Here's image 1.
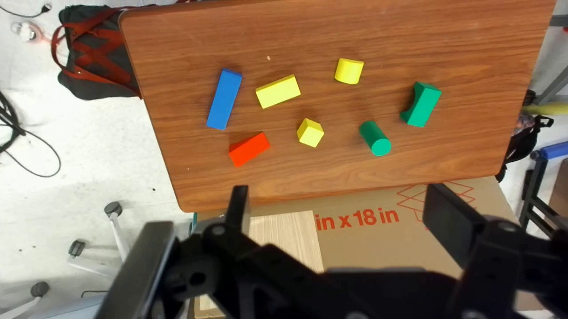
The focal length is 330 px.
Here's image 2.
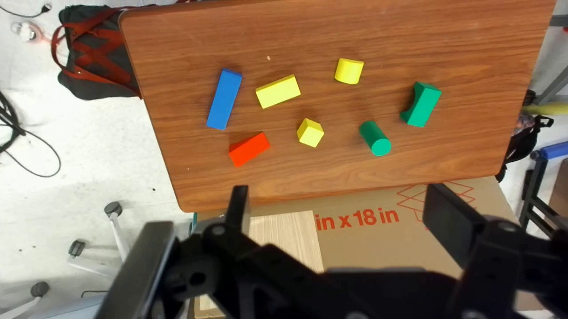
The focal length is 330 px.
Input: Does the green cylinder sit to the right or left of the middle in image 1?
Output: right
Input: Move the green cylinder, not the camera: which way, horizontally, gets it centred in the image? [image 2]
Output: left
